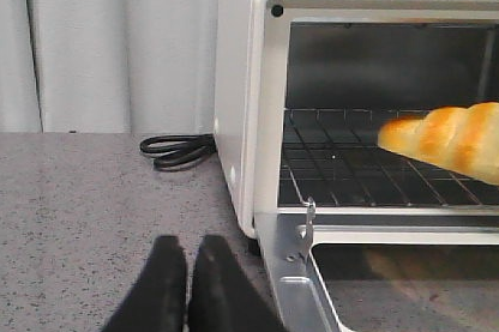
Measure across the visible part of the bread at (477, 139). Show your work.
Real span: about 5.3 cm
Edges: (473, 176), (483, 103)
Span in the image = sqrt((483 - 473)^2 + (176 - 103)^2) = 74 px
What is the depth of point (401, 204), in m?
0.464
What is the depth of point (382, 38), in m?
0.552
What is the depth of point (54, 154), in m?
0.636
